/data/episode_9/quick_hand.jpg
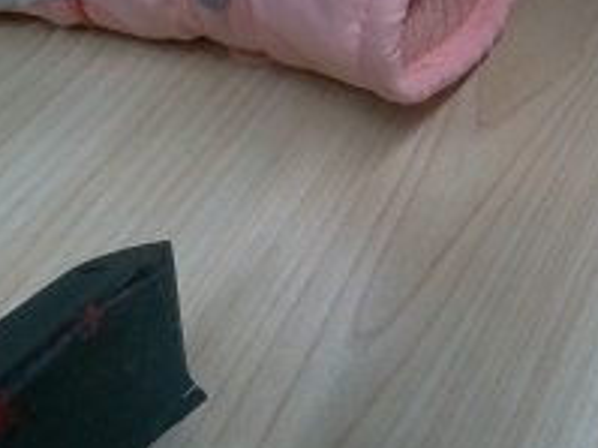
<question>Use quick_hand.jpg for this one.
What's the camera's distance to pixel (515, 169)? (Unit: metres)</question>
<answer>0.138 metres or so.</answer>
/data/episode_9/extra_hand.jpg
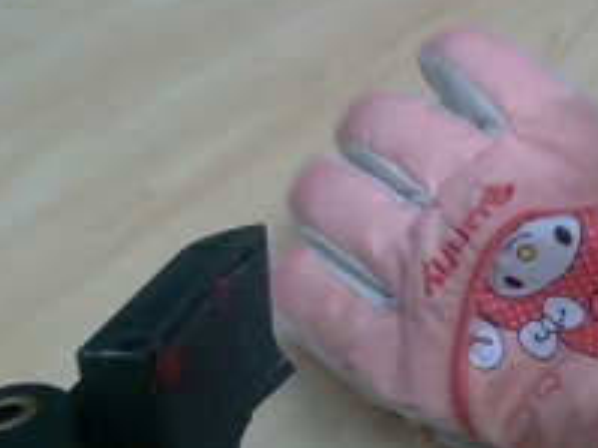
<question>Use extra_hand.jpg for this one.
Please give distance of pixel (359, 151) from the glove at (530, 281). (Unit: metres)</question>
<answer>Roughly 0.069 metres in a straight line.</answer>
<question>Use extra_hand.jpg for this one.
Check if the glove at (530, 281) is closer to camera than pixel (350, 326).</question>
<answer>Yes</answer>
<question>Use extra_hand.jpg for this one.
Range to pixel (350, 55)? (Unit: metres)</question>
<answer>That's 0.329 metres.</answer>
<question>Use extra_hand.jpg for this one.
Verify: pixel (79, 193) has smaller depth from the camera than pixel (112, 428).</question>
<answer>No</answer>
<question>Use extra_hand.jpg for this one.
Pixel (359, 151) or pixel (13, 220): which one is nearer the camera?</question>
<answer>The closer one is pixel (359, 151).</answer>
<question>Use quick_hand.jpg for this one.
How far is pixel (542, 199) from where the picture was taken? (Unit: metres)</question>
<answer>Pixel (542, 199) sits about 0.131 metres away.</answer>
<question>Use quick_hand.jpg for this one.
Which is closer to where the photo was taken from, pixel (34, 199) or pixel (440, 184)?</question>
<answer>That's pixel (440, 184).</answer>
